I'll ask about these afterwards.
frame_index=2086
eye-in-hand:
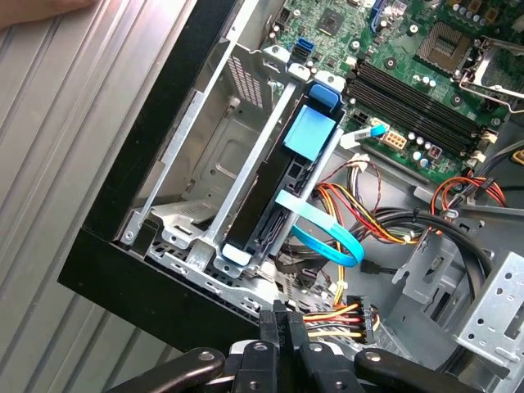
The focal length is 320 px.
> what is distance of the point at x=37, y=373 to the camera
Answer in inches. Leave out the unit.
14.5
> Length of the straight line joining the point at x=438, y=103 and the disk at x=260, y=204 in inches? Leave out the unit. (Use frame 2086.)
9.1
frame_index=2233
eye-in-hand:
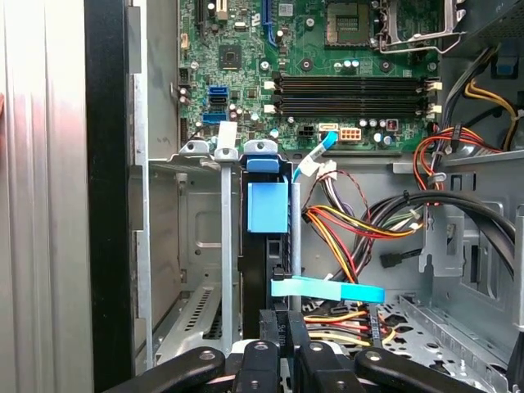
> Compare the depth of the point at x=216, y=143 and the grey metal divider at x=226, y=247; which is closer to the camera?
grey metal divider at x=226, y=247
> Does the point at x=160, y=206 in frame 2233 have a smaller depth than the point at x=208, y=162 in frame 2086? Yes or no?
yes
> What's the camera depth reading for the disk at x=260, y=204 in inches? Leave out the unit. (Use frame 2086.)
7.6
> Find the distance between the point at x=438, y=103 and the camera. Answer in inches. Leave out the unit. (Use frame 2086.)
12.3
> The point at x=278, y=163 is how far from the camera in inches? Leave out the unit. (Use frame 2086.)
7.5
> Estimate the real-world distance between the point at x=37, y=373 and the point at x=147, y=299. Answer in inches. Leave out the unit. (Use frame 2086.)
12.1
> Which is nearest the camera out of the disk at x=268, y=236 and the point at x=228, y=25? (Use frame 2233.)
disk at x=268, y=236
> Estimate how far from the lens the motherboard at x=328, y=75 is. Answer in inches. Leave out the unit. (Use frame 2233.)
11.9
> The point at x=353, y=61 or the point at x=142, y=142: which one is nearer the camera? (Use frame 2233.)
point at x=142, y=142
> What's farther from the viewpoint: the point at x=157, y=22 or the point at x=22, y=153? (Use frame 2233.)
point at x=22, y=153
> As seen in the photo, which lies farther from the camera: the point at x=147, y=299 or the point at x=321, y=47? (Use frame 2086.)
point at x=321, y=47
